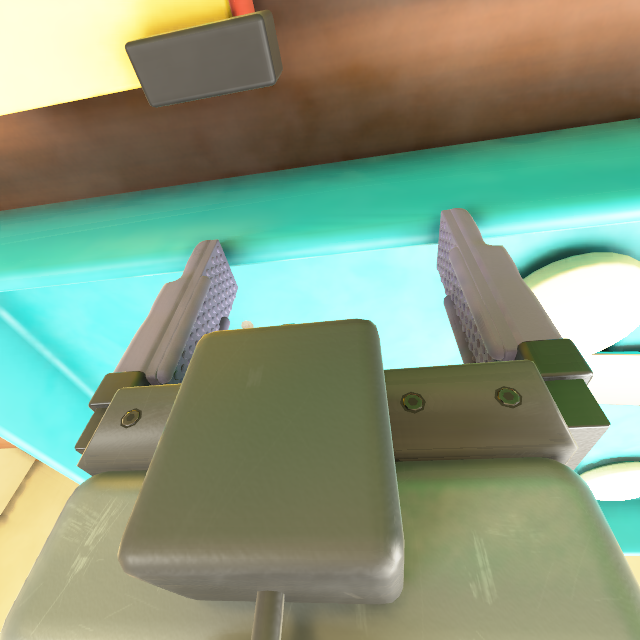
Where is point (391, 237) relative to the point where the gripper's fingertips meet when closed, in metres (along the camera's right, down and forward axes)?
(0.027, -0.005, -0.006)

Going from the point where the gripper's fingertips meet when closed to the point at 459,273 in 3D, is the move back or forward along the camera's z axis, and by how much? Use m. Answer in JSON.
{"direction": "back", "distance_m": 0.044}

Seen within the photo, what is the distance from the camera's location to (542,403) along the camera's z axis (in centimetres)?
6.4

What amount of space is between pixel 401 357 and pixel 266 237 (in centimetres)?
20.9

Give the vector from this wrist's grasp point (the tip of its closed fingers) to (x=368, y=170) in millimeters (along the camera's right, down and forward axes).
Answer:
(23, -53, 37)

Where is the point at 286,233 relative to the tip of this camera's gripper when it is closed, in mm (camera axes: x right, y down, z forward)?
(-19, -9, 1)

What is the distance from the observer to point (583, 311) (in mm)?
242

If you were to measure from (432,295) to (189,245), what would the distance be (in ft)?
0.61

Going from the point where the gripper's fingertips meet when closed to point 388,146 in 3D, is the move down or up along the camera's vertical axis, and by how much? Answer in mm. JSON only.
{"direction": "up", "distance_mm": 74}

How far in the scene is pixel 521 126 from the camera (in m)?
0.20

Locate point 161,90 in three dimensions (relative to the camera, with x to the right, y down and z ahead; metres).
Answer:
(-0.058, -0.084, 0.127)

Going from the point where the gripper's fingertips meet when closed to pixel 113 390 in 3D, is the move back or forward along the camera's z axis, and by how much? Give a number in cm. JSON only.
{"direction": "back", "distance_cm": 6.1}

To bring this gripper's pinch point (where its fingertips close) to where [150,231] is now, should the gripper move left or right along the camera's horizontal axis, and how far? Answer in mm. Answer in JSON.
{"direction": "left", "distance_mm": 93}

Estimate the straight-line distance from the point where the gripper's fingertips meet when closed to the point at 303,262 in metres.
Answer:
0.10

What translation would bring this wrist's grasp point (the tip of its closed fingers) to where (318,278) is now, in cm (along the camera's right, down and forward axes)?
(-0.5, -0.1, 10.7)

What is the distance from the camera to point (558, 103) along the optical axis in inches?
7.44

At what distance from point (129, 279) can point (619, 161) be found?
309mm

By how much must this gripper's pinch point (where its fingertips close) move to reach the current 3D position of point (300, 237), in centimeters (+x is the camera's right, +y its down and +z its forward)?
(-1.3, -0.6, -0.1)

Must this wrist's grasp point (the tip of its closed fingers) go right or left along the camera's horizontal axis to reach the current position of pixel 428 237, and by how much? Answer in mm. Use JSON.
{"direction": "right", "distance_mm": 42}

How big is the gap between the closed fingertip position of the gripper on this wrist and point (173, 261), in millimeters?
73
